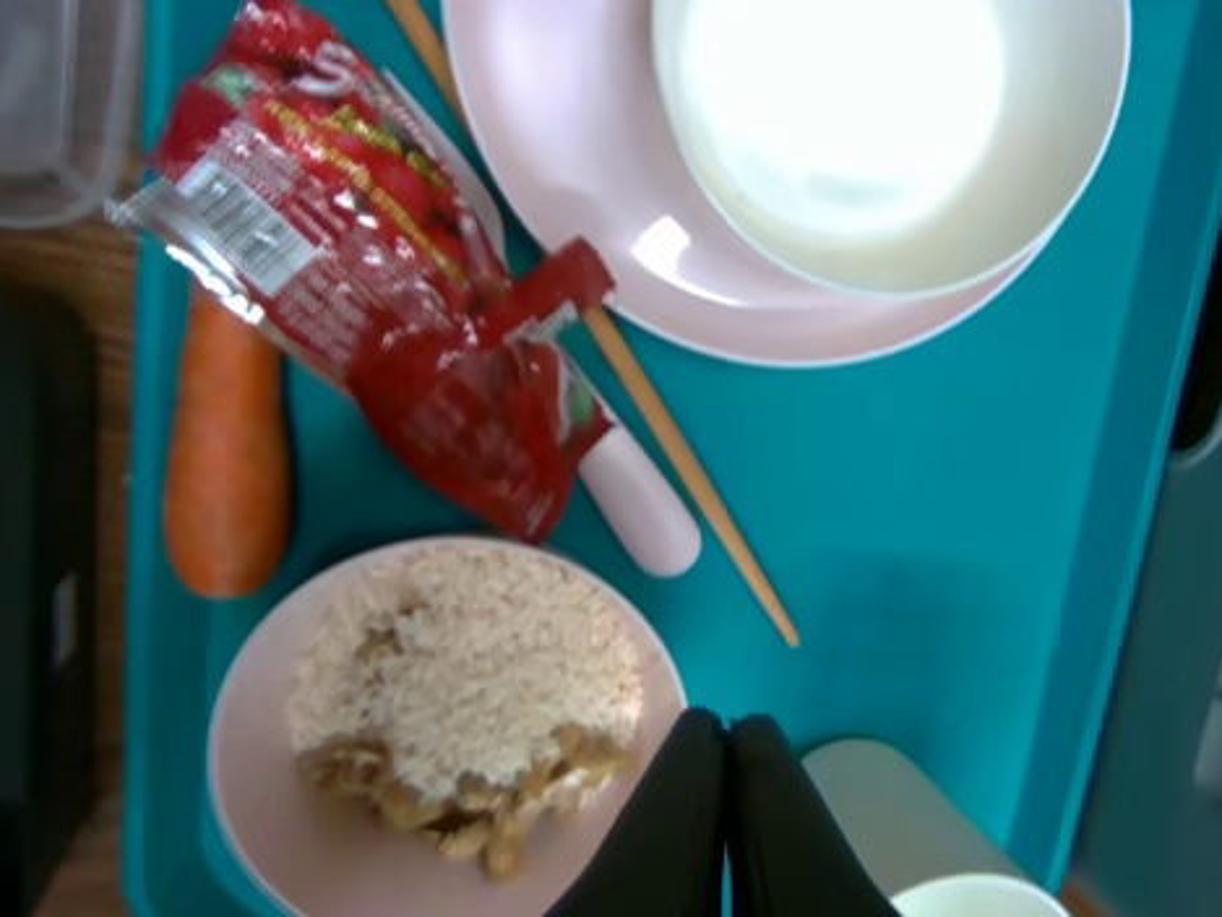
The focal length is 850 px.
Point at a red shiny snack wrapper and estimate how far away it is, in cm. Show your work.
Position in the image: (300, 204)
Edges: (183, 89), (595, 437)
Apparent size = sqrt((595 - 183)**2 + (437 - 89)**2) = 539 px
True size ~ 12.5 cm
Depth = focal length * true size / apparent size = 850 * 12.5 / 539 = 19.7 cm
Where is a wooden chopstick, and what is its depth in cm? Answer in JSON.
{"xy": [746, 556], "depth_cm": 26.5}
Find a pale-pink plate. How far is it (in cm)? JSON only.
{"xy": [551, 35], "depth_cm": 22.3}
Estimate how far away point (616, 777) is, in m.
0.257
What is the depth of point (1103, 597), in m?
0.286
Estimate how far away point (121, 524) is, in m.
0.237
